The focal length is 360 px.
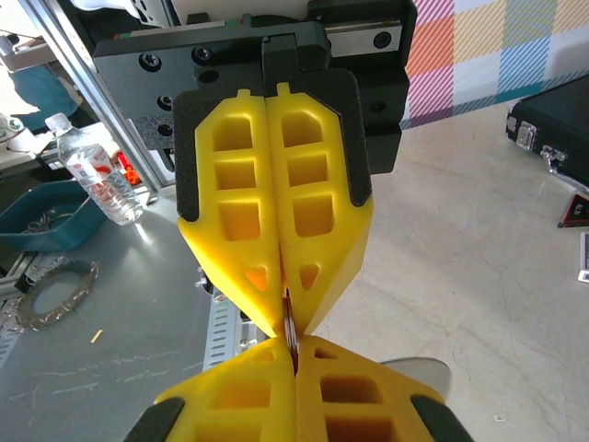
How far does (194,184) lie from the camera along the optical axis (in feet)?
0.30

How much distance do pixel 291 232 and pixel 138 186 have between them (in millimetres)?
835

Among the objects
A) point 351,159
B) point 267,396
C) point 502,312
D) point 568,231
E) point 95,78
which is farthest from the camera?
point 95,78

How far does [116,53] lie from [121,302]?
53.7 centimetres

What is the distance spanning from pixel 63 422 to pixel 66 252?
1.194ft

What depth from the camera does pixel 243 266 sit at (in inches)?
3.45

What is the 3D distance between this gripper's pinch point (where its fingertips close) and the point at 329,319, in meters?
0.36

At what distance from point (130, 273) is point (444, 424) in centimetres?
63.1

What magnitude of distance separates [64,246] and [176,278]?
28.8 centimetres

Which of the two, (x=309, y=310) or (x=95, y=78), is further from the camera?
(x=95, y=78)

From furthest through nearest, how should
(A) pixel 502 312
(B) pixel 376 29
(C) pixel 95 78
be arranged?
(C) pixel 95 78 → (A) pixel 502 312 → (B) pixel 376 29

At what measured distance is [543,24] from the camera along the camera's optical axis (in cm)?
64.3

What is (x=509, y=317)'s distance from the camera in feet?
1.26

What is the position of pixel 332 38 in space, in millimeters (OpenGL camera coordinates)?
(14, 60, -118)

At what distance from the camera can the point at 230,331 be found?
0.47 meters

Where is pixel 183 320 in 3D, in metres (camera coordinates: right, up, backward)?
(-0.149, -0.138, -0.505)

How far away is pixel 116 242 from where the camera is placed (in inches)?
27.19

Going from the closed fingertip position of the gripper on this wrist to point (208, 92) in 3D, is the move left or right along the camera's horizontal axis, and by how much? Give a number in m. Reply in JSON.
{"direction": "left", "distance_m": 0.024}

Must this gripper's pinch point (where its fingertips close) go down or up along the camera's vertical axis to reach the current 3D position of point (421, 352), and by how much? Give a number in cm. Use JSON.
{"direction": "down", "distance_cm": 10.3}

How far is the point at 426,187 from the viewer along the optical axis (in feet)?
1.85

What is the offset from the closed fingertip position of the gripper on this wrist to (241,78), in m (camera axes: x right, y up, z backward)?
(-0.015, 0.076, -0.010)

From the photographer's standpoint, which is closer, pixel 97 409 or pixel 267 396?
pixel 267 396

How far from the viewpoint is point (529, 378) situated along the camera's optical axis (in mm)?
337

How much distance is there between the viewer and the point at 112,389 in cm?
45.4

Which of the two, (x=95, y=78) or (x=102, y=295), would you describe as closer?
(x=102, y=295)

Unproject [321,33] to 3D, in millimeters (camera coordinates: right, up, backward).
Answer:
(9, 55, -105)
